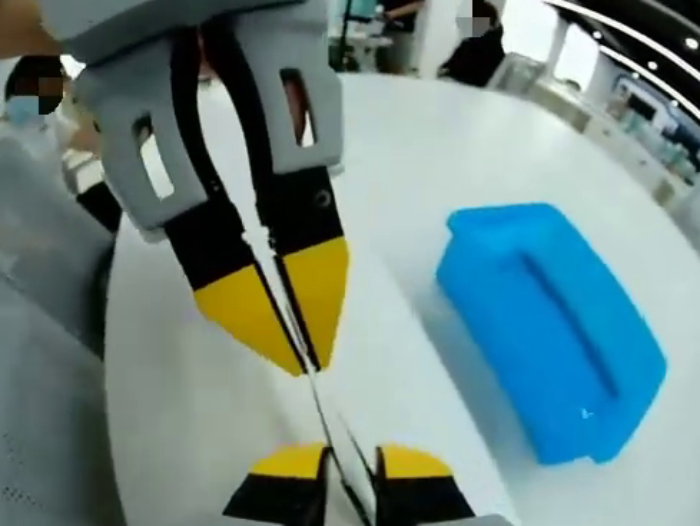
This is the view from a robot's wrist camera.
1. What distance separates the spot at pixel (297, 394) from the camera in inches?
5.8
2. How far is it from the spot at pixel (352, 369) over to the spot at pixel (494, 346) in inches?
3.3
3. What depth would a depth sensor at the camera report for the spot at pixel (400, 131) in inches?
15.4
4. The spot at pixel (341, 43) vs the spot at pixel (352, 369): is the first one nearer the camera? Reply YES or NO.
NO.
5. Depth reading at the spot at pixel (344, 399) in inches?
5.9
